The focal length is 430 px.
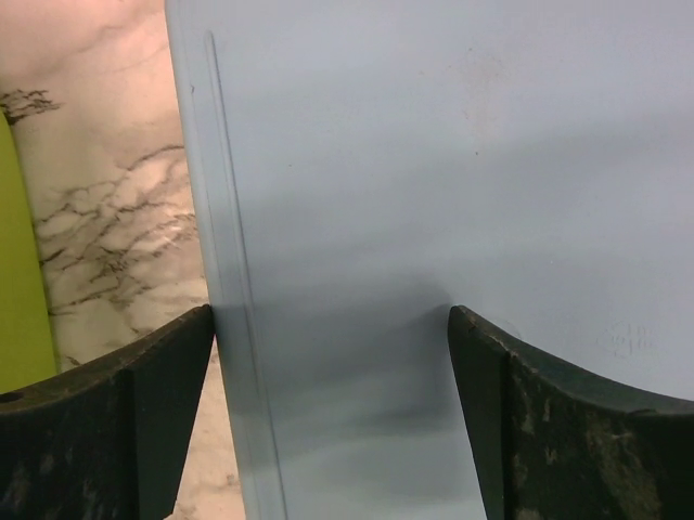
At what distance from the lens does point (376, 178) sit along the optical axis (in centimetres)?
14.4

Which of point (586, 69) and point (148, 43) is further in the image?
point (148, 43)

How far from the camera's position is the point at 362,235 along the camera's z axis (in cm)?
14.5

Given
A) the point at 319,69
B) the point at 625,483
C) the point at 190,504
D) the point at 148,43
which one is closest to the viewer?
the point at 625,483

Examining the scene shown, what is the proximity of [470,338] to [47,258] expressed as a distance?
0.220m

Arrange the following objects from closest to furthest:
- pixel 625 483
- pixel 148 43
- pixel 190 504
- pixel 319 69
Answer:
pixel 625 483
pixel 319 69
pixel 148 43
pixel 190 504

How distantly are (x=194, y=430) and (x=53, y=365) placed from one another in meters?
0.081

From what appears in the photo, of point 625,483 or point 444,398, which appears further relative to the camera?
point 444,398

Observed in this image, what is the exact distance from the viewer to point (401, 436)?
0.488 ft

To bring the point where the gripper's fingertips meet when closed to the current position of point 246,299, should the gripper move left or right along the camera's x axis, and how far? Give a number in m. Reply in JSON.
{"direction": "left", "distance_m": 0.030}

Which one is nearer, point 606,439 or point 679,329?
point 606,439

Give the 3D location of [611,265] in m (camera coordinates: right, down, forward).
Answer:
(0.091, 0.001, 0.146)

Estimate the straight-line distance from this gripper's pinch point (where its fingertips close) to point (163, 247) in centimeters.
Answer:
12.2

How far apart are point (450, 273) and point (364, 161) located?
4.8 cm

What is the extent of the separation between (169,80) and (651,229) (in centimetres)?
22.2

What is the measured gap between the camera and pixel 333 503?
0.493ft

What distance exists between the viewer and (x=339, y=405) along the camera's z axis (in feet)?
0.485

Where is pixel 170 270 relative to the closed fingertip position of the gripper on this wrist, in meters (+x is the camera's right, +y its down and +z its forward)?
(-0.089, -0.016, 0.076)

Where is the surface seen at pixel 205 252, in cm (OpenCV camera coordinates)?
(-5.0, -0.3, 14.6)

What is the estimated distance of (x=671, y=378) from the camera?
0.487 feet

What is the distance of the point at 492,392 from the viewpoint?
0.345 ft

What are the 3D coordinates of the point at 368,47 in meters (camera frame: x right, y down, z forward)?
(0.006, -0.073, 0.142)

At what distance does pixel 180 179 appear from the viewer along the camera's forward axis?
0.718ft

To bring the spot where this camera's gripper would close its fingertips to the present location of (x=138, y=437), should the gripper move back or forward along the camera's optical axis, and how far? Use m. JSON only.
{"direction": "back", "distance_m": 0.056}

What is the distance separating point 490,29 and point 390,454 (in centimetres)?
15.0

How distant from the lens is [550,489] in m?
0.075

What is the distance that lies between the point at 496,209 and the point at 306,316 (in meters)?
0.075
